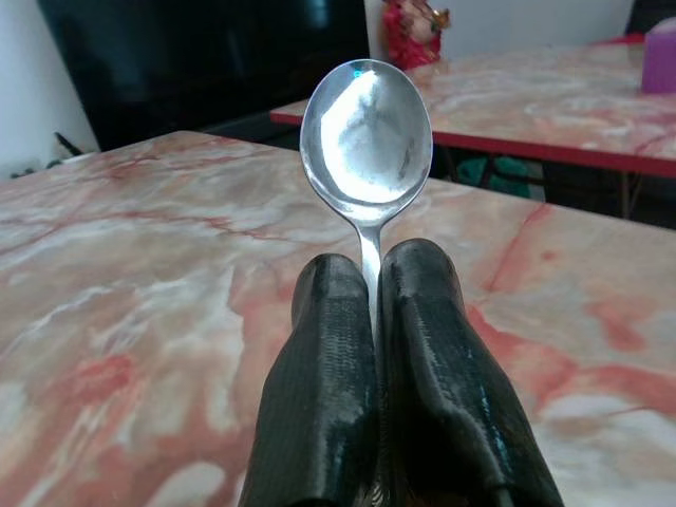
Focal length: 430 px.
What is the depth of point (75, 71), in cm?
99.5
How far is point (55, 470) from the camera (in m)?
0.192
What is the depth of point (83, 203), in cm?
52.2
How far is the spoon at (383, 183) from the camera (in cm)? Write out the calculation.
True span ≈ 3.2 cm
Edge pixels: (330, 207), (430, 163)
Span in pixels = sqrt((430 - 330)^2 + (207 - 163)^2) = 109 px
Distance from the camera = focal length * true span / span in pixels = 430 * 3.2 / 109 = 12.6 cm
